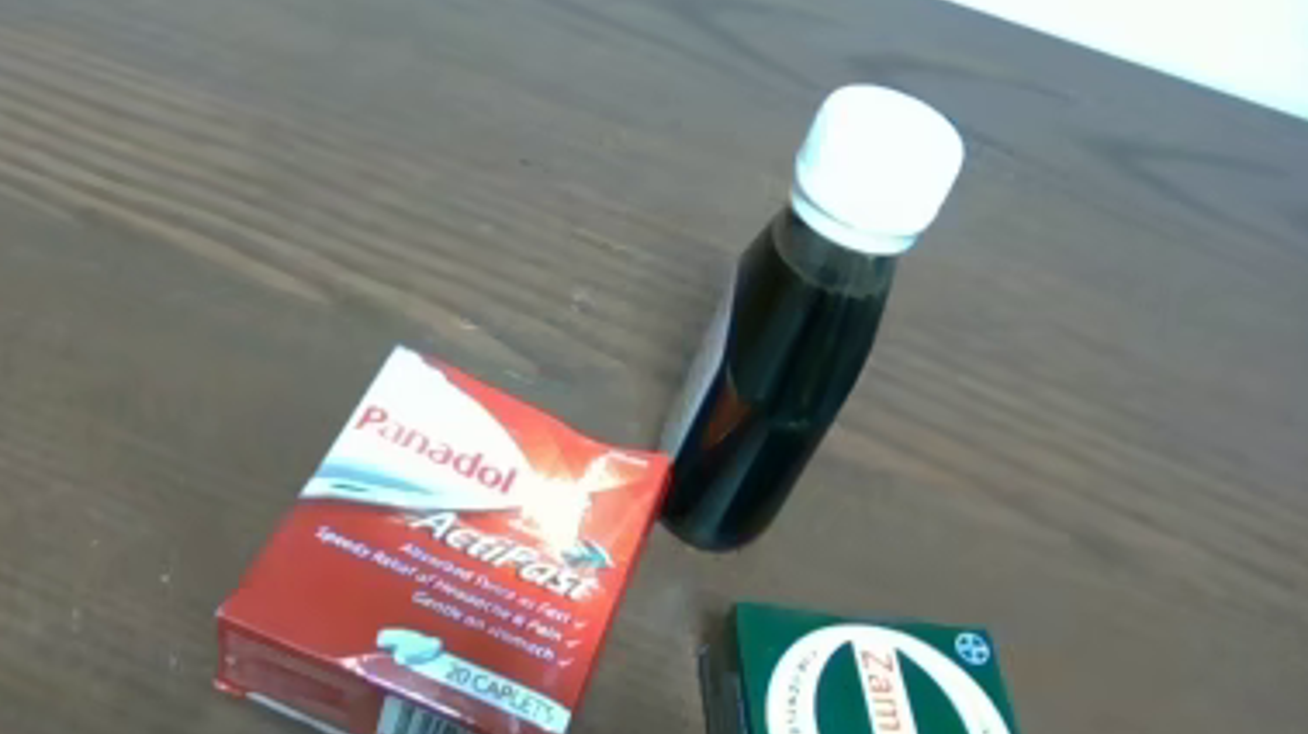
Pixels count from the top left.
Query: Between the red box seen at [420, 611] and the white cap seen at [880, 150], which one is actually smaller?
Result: white cap
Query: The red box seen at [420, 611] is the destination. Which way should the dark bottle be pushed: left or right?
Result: left
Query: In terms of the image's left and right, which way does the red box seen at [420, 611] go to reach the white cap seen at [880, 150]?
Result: right
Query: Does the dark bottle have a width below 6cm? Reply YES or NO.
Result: YES
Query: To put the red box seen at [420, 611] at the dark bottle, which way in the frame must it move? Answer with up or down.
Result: up
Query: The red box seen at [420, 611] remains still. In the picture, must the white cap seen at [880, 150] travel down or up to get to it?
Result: down
